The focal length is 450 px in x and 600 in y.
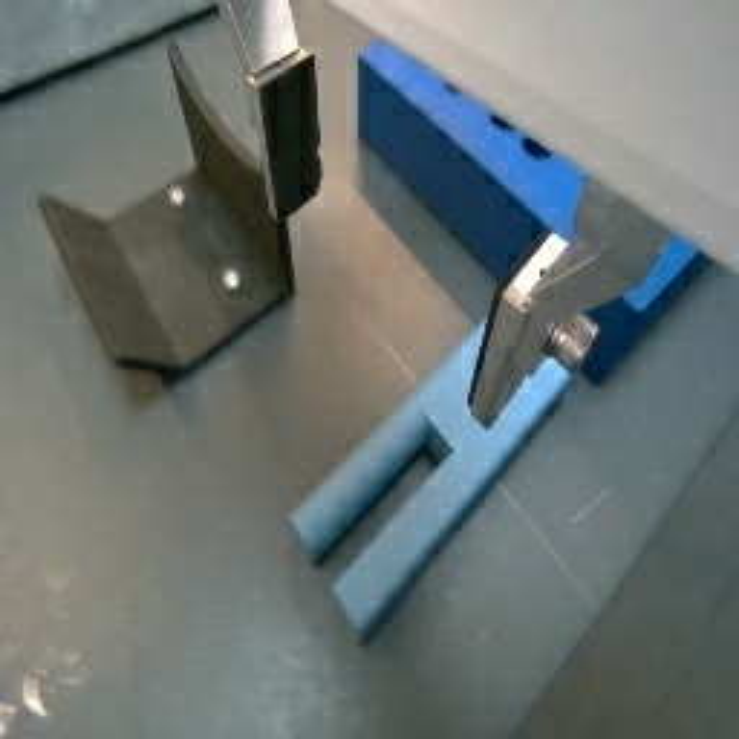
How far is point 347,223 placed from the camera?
31.5cm

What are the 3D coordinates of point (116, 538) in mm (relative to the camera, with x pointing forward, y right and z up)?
(218, -119, -62)

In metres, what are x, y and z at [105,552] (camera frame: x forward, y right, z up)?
(0.215, -0.123, -0.066)

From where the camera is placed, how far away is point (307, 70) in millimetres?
145

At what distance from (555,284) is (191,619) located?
186mm

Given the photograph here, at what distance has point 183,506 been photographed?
0.225 metres

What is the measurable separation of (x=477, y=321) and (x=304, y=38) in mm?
288

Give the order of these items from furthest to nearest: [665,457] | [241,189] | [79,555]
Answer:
[241,189], [665,457], [79,555]

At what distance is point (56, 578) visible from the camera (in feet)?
0.688

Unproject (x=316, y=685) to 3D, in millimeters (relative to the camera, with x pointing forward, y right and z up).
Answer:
(191, -19, -101)

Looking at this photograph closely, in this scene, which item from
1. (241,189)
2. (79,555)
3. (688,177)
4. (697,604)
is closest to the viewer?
(688,177)

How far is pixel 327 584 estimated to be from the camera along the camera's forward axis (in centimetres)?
20.9

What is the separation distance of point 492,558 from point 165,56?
0.422 m

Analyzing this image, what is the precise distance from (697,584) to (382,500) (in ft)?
0.447

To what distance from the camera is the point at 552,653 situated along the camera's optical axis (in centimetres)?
19.6

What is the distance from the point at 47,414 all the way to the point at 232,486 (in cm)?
11.3

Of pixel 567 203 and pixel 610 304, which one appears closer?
pixel 610 304

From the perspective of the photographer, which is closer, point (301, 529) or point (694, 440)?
point (301, 529)

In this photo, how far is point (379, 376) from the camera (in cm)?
25.9

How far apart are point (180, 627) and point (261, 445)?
0.074 metres

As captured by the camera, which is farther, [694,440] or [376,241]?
[376,241]

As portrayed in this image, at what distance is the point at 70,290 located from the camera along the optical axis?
0.944 ft

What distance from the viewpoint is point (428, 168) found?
0.305 metres
